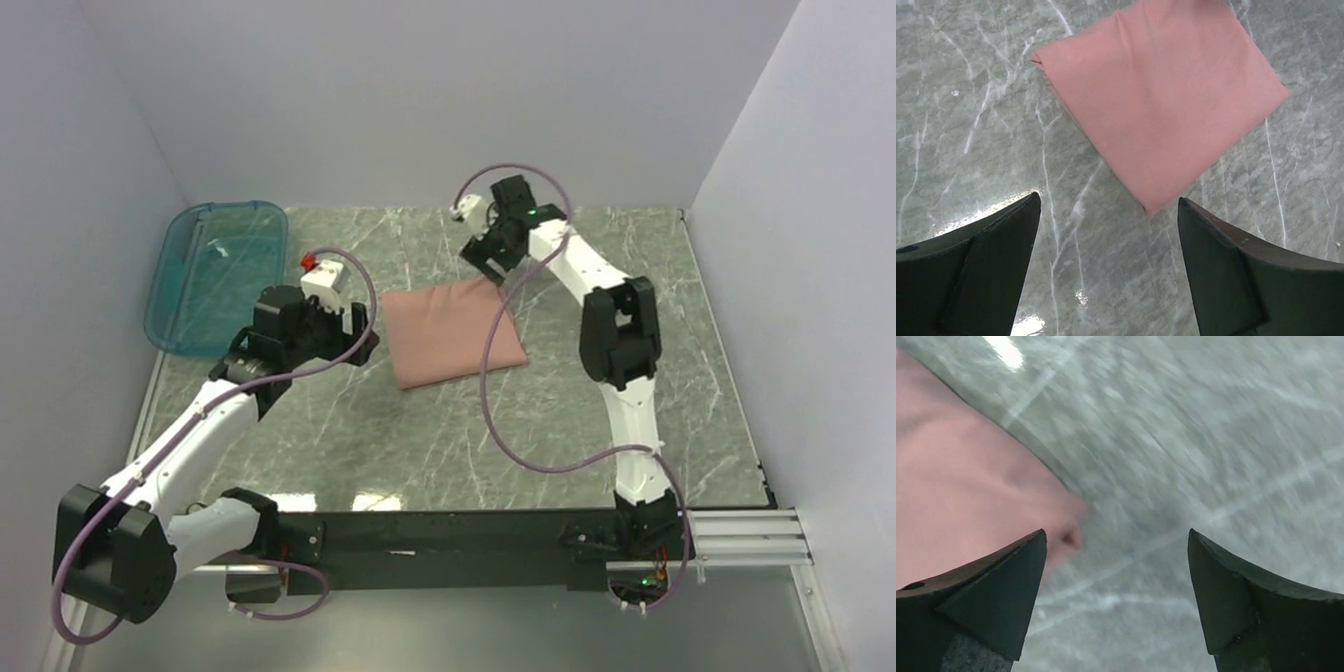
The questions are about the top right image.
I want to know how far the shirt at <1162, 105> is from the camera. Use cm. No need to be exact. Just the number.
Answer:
32
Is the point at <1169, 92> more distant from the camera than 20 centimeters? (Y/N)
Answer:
Y
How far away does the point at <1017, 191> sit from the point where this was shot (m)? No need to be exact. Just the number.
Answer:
0.29
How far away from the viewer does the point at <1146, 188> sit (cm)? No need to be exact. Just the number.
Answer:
29
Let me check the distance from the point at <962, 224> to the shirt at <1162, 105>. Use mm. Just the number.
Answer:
250
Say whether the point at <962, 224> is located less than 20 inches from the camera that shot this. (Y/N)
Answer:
Y
